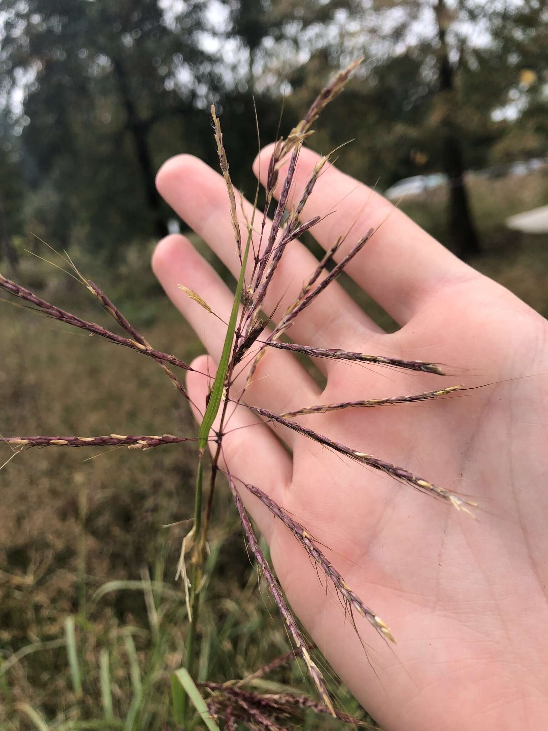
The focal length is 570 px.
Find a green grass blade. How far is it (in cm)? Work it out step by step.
Pixel: (222, 360)
Edges: (202, 450), (250, 233)
Apparent size = √((250 − 202)² + (450 − 233)²) = 222 px
Actual size ≈ 8.2 cm
Distance from the camera = focal length × actual size ÷ apparent size = 570 × 8.2 ÷ 222 = 21.1 cm
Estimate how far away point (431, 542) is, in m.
0.28
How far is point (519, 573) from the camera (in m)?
0.27
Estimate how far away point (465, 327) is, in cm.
29.1
